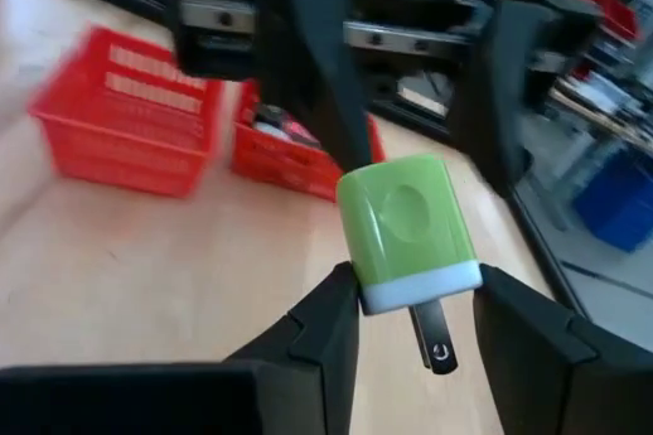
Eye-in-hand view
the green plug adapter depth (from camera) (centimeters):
9.3
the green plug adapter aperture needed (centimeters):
2.7
